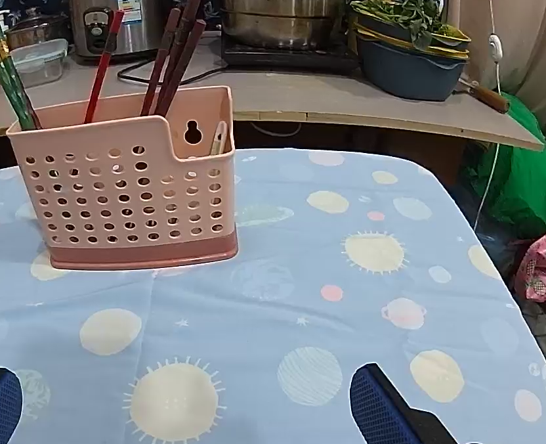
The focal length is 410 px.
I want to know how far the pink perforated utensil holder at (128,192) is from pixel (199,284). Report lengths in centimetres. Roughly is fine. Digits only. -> 10
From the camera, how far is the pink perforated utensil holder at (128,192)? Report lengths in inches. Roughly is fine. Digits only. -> 12
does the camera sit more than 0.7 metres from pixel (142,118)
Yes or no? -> no
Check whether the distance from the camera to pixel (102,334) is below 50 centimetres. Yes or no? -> yes
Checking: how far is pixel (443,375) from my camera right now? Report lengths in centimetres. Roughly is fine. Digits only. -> 28
